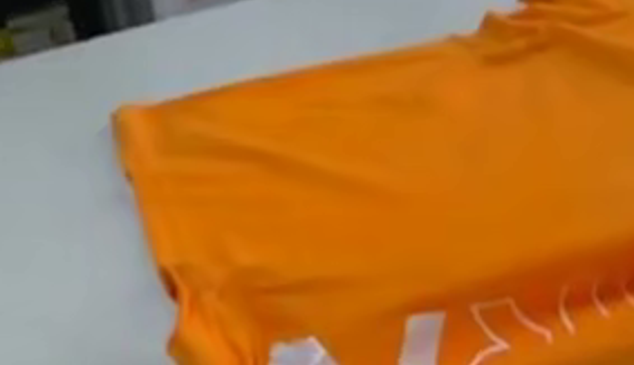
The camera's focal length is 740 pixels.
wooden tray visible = 0
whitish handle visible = 0
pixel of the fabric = column 511, row 213
